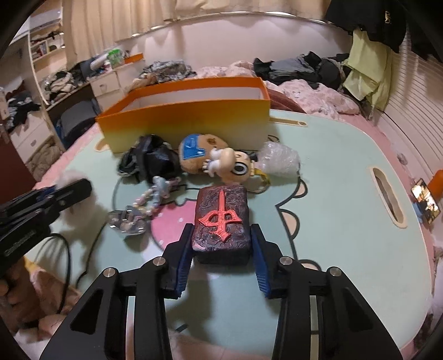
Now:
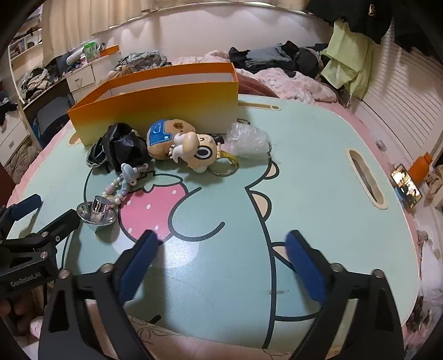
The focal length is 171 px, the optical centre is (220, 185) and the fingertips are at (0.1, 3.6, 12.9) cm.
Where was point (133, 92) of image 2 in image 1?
[164, 105]
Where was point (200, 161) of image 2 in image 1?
[235, 177]
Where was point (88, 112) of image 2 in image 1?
[117, 121]
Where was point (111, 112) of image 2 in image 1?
[140, 122]
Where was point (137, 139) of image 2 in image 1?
[170, 153]
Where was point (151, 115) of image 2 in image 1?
[182, 128]
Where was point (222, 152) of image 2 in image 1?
[256, 169]
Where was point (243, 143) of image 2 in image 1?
[276, 161]
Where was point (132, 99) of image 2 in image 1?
[163, 111]
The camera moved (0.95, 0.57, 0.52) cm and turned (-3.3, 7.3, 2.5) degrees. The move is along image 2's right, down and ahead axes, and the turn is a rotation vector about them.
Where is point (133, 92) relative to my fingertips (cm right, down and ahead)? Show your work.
Match in image 1: (164, 105)
Lens distortion: too large to triangulate
Depth ≈ 14.7 cm
Right of the camera ≈ -9.4 cm
Down from the camera ≈ -10.1 cm
From the fingertips = (right, down, depth) - fingertips = (-9.4, -10.1, 14.7) - (0.1, 3.6, 12.9) = (-9.5, -13.7, 1.8) cm
Between the fingers? no
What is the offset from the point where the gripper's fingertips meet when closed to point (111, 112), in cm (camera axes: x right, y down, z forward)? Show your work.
Match in image 1: (140, 122)
Lens distortion: too large to triangulate
Depth ≈ 16.3 cm
Right of the camera ≈ -13.3 cm
Down from the camera ≈ -9.0 cm
From the fingertips = (right, down, depth) - fingertips = (-13.3, -9.0, 16.3) - (0.1, 3.6, 12.9) = (-13.4, -12.6, 3.4) cm
Between the fingers? no
